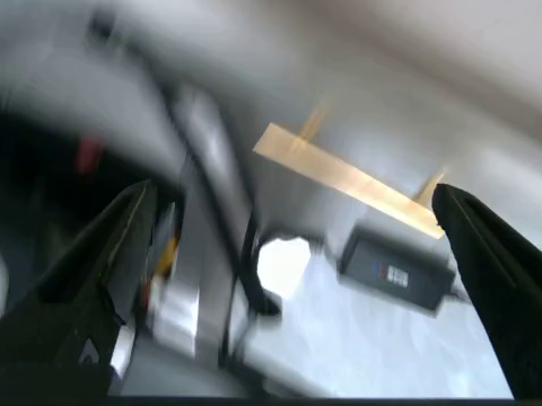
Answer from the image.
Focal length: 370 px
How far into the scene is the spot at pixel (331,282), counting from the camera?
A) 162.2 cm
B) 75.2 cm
B) 75.2 cm

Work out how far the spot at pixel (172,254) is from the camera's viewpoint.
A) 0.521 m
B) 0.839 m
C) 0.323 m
A) 0.521 m

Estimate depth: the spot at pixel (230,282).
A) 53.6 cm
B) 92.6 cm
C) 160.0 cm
A) 53.6 cm

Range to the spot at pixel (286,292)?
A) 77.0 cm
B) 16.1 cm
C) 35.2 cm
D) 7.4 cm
A) 77.0 cm

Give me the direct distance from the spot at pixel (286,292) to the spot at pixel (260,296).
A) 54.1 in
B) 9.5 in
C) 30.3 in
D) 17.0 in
B) 9.5 in

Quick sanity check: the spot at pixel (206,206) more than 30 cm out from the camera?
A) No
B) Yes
B) Yes

